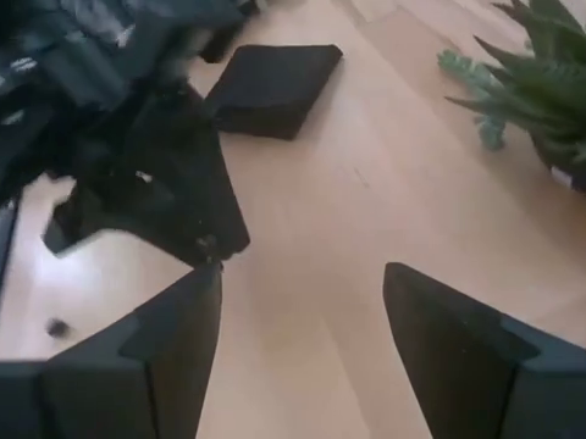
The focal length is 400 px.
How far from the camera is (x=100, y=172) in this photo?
200 mm

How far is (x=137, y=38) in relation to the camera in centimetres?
15.6

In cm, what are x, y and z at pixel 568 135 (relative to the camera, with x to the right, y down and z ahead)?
(12.6, -3.8, 18.7)

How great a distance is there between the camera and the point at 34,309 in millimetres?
379

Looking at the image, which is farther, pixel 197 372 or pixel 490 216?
pixel 490 216

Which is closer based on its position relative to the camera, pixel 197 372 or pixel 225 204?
pixel 197 372

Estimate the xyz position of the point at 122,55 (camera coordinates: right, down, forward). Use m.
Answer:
(-0.071, -0.069, 0.160)

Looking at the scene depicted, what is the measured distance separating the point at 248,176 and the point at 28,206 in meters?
0.328

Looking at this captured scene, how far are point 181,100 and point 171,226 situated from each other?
0.217ft

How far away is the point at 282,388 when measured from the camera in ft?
0.793

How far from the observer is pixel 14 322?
381 millimetres

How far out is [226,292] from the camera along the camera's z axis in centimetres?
29.8

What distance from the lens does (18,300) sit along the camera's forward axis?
39.7cm

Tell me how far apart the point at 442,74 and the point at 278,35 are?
0.699 ft

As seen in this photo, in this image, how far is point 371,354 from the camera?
0.766 feet

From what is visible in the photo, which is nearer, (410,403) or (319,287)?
(410,403)

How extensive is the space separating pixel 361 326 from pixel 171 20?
19.3cm

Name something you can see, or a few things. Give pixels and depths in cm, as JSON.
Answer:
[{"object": "flat black square", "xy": [272, 84], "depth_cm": 36.8}]
